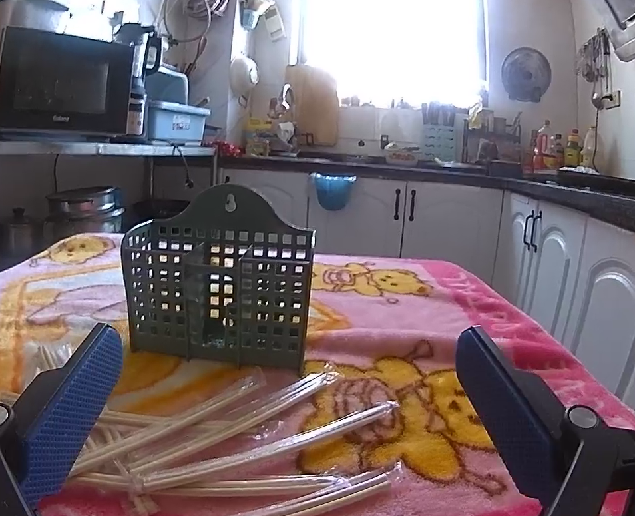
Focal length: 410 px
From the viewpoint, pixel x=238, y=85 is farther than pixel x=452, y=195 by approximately 42 cm.
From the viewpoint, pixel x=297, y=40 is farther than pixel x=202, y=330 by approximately 181 cm.
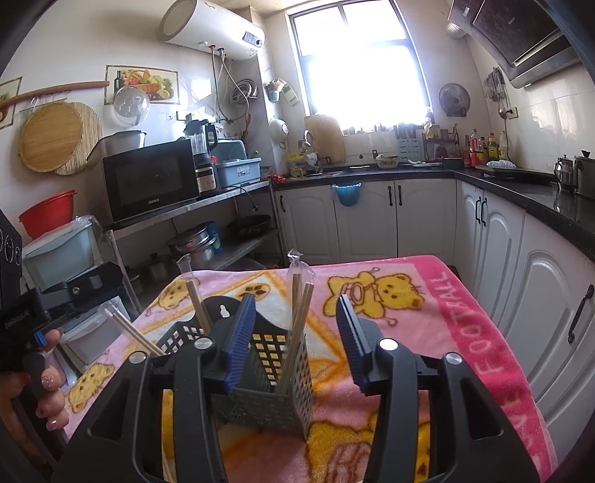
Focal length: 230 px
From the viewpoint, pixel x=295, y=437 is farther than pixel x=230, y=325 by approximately 10 cm.
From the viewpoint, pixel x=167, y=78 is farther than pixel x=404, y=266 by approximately 52 cm.
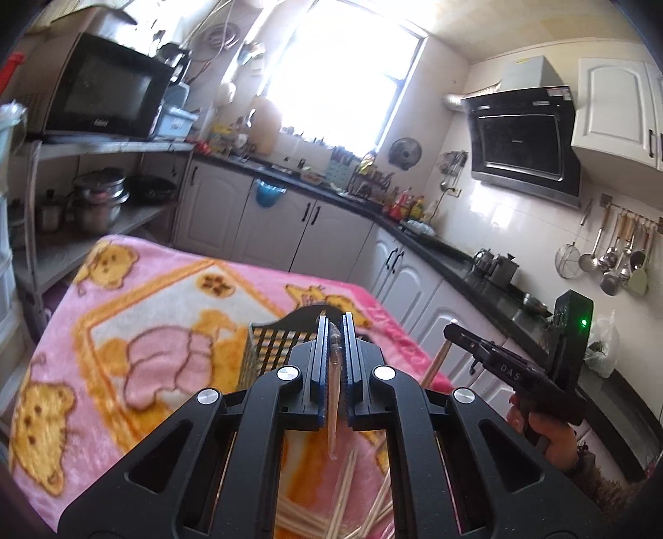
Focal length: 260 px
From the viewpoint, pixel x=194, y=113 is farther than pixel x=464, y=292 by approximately 31 cm.
